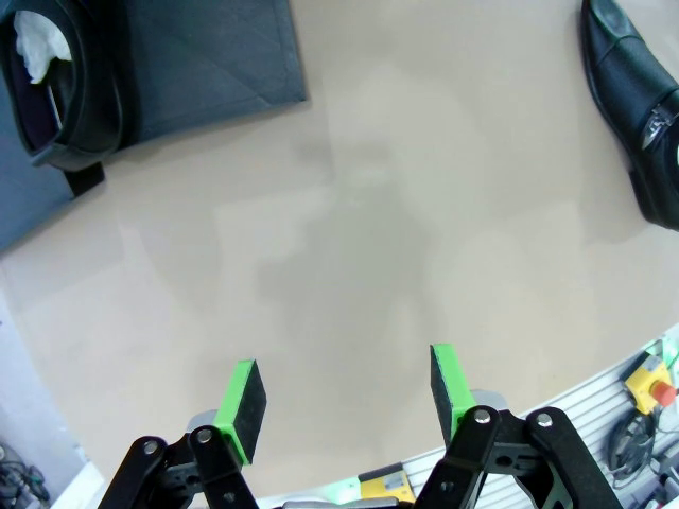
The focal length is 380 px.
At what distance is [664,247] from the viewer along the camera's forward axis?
0.35 meters

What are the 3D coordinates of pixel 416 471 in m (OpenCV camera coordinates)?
(0.120, 0.340, 0.553)

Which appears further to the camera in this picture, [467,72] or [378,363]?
[378,363]

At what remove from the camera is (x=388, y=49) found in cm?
31.5

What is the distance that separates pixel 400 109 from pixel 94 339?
40.0 cm

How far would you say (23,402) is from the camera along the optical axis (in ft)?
4.63

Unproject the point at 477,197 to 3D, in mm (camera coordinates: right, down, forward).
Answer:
(126, -59, 341)

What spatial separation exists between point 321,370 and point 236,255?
0.14 meters

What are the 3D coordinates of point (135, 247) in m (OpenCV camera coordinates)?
(-0.206, -0.014, 0.346)

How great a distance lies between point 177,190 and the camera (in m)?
0.34

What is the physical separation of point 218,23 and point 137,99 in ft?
0.29

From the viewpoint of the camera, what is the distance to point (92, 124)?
20.4 centimetres

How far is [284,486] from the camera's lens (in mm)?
398

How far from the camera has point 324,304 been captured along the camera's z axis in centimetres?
35.8

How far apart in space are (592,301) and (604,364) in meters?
0.09

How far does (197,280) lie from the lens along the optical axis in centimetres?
35.3

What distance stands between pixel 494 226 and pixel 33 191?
436 millimetres

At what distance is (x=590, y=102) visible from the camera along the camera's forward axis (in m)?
0.32

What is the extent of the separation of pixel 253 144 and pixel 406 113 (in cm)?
14.1

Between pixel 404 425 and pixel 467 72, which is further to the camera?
pixel 404 425
